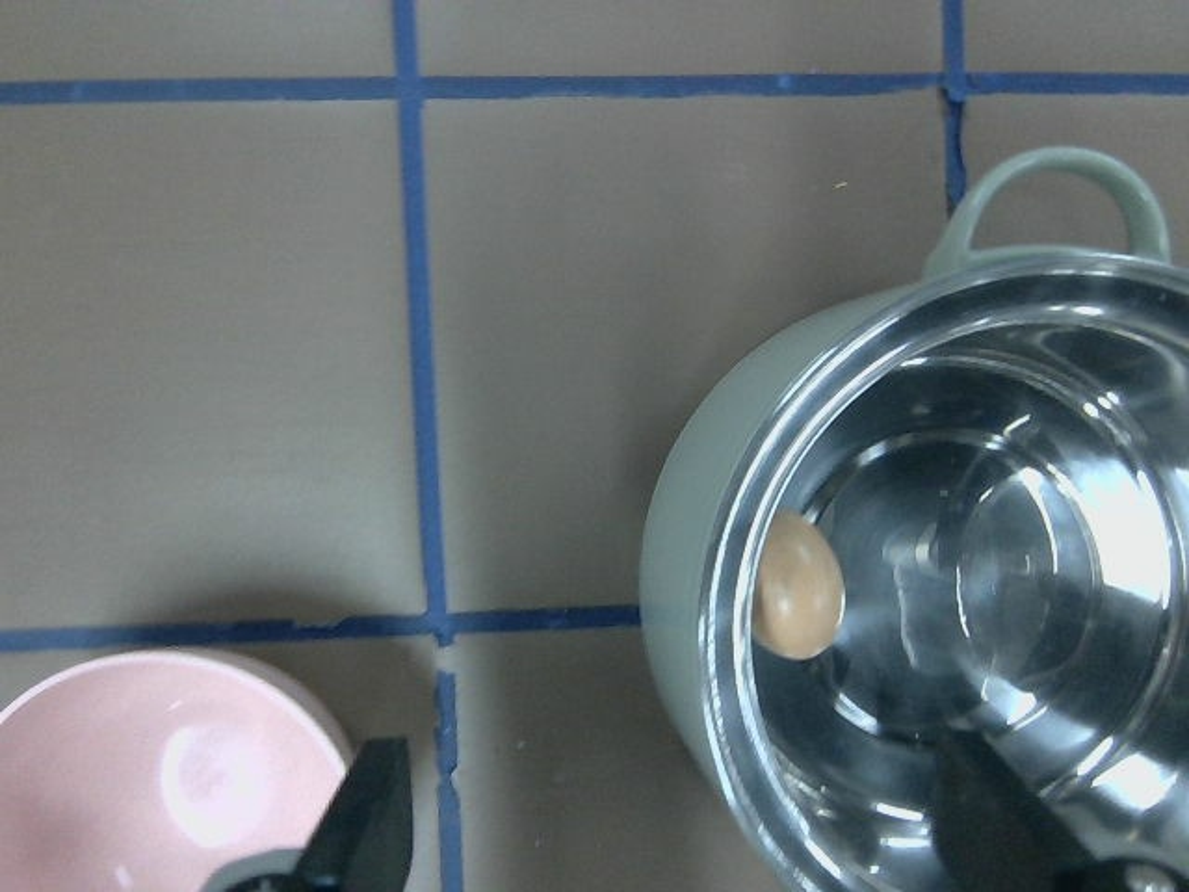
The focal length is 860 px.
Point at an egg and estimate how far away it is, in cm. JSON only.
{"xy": [799, 603], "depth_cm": 31.5}
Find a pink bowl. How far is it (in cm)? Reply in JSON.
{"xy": [158, 766], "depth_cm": 37.2}
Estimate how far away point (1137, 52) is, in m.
0.417
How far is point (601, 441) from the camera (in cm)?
40.8
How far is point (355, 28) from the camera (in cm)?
39.0
